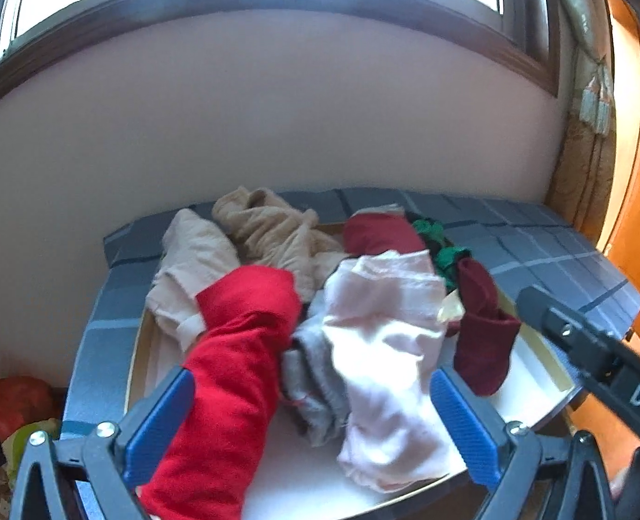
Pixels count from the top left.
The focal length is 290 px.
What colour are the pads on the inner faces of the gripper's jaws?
The pads on the gripper's jaws are blue.

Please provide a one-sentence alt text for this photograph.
A robotic gripper is positioned over a shallow box of assorted socks and cloth items on a table covered with a checked cloth.

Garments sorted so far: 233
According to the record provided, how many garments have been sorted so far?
A total of 233 garments have been sorted so far.

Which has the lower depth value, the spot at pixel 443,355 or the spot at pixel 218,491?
spot at pixel 218,491

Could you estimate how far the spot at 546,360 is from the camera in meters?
0.159

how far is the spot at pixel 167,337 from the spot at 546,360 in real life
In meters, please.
0.290

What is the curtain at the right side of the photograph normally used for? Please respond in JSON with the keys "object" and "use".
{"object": "curtain", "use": "covering a window to block light and provide privacy"}

